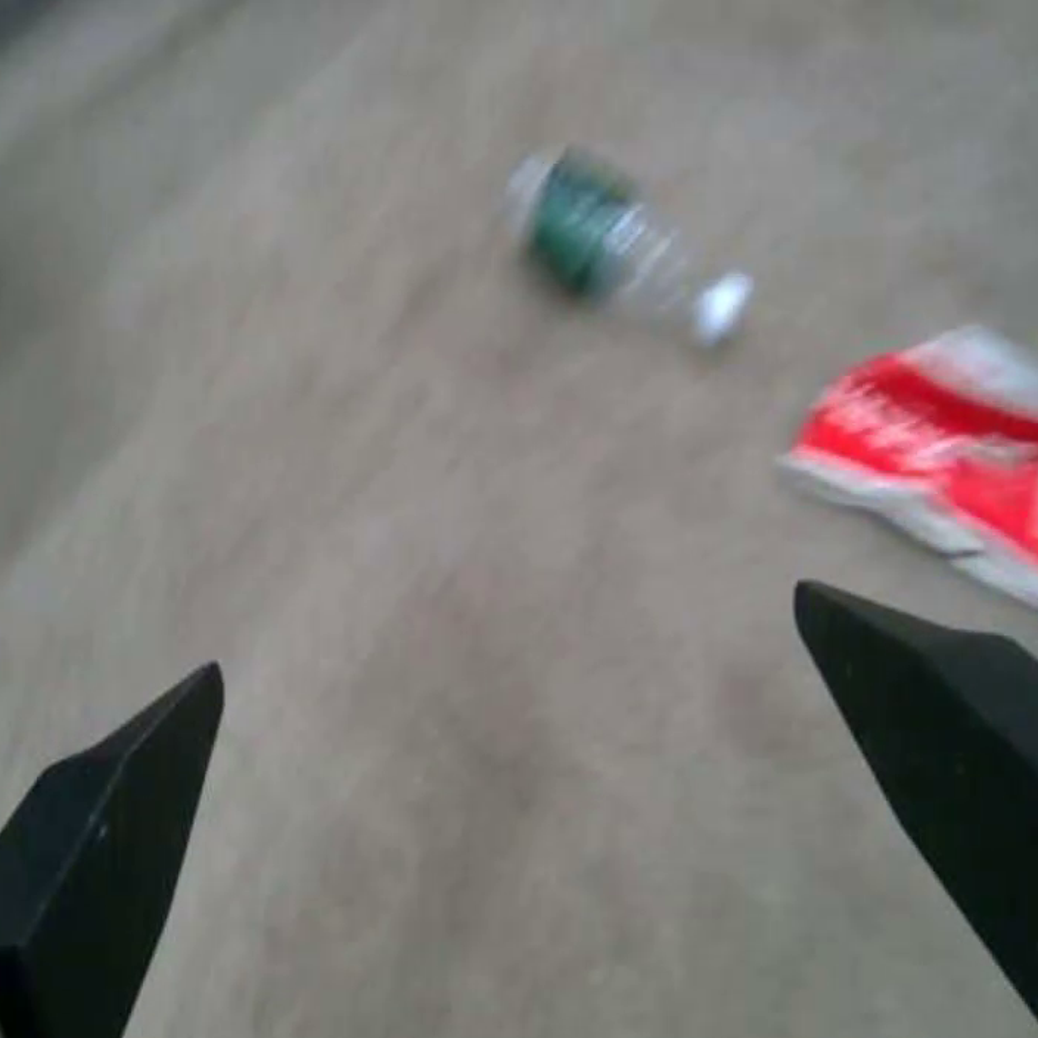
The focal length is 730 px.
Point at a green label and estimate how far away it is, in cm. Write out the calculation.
Pixel: (587, 199)
Edges: (536, 213), (610, 231)
Size in pixels = √((610 − 536)² + (231 − 213)²) = 76 px
True size ≈ 5.0 cm
Depth = focal length × true size / size in pixels = 730 × 5.0 / 76 = 48.0 cm
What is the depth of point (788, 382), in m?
0.481
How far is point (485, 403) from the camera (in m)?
0.488
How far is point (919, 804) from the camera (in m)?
0.100
